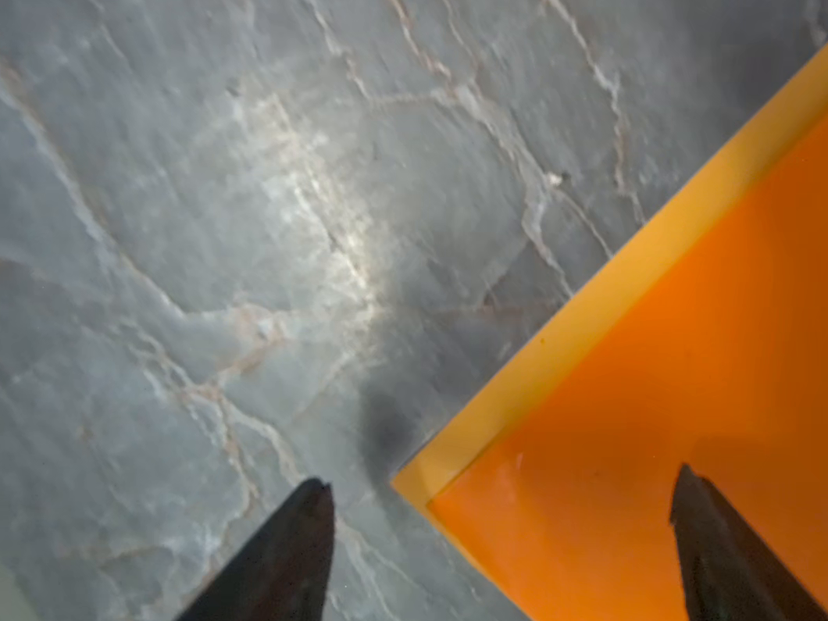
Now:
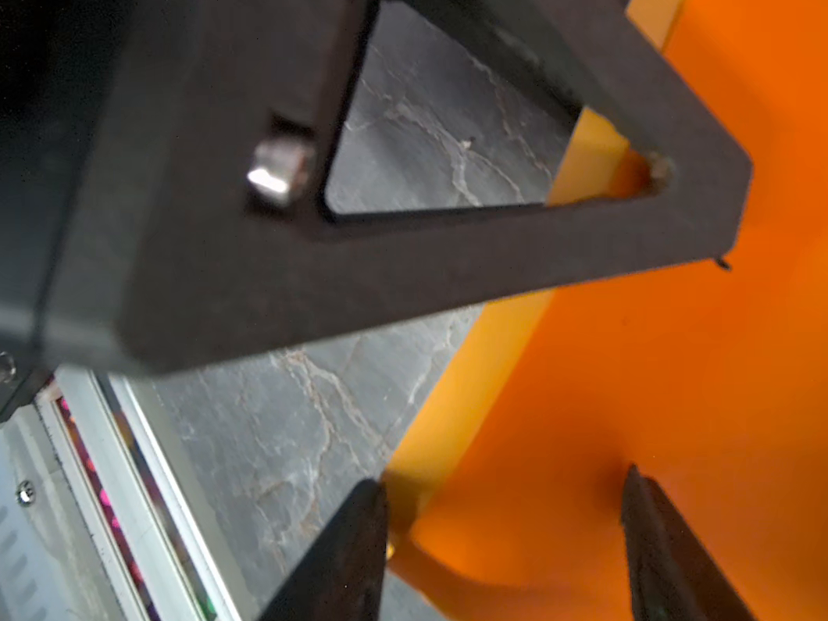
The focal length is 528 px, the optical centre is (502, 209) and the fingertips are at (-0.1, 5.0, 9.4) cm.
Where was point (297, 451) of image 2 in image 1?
[187, 512]
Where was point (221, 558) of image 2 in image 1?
out of view
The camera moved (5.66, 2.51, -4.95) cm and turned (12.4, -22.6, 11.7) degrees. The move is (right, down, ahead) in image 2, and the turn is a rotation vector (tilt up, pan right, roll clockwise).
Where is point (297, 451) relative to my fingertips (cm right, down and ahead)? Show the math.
Match in image 1: (187, 512)
Lens distortion: small
With the camera's turn undone = (187, 512) rotated by (-12.4, 22.6, -11.7) degrees = (475, 676)
Parallax in y = 676 - 451 = 225 px
Pixels from centre = 676 - 209 = 467 px
Depth = (focal length × move down - pixels from centre × move ahead) / parallax = (528 × 2.51 - 467 × (-4.95)) / 225 = (1325.28 - (-2311.65)) / 225 = 3636.93 / 225 = 16.2 cm
Right of the camera ≈ -6.3 cm
Down from the camera ≈ 7.0 cm
From the fingertips = (right, down, depth) - fingertips = (-6.3, 7.0, 16.2) - (-0.1, 5.0, 9.4) = (-6.2, 2.0, 6.8) cm
Between the fingers? no
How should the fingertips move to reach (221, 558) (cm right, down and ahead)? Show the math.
Match in image 1: out of view, so can't triangulate
Estimated depth ≈ 17.9 cm
Right of the camera ≈ -9.6 cm
Down from the camera ≈ 11.1 cm
From the fingertips = (right, down, depth) - fingertips = (-9.6, 11.1, 17.9) - (-0.1, 5.0, 9.4) = (-9.5, 6.1, 8.5) cm
Between the fingers? no
